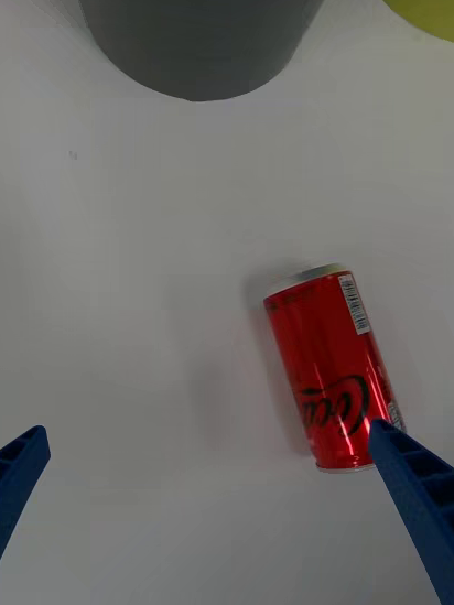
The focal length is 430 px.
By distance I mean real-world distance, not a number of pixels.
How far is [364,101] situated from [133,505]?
31.0 cm

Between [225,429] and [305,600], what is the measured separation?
10.7 cm

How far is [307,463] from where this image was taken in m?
0.259

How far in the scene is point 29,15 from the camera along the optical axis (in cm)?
29.0

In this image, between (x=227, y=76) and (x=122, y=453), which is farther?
(x=227, y=76)

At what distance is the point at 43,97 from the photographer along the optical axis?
28.0 centimetres

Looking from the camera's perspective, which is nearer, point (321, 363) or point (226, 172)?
point (321, 363)

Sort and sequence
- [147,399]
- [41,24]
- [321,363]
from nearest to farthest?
[321,363] < [147,399] < [41,24]

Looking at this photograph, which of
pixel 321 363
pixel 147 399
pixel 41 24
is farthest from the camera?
pixel 41 24

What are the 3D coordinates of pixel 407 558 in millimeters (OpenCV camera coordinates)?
(107, 152, 256)

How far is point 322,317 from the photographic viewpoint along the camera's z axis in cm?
22.8

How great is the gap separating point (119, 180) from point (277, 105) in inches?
4.86

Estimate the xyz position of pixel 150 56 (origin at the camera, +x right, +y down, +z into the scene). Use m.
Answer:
(-0.045, -0.146, 0.257)

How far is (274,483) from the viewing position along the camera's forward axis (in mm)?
254

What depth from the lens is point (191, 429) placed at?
25.2 cm

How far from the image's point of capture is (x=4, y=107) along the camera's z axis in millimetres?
275

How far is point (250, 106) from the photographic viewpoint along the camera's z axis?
0.303 m

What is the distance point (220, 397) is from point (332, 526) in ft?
0.328

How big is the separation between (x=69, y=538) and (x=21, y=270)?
155 millimetres

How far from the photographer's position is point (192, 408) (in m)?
0.255

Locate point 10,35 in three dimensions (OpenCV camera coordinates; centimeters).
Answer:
(-14.4, -17.8, 28.5)

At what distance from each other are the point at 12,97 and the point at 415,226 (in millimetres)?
281

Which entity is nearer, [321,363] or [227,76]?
[321,363]
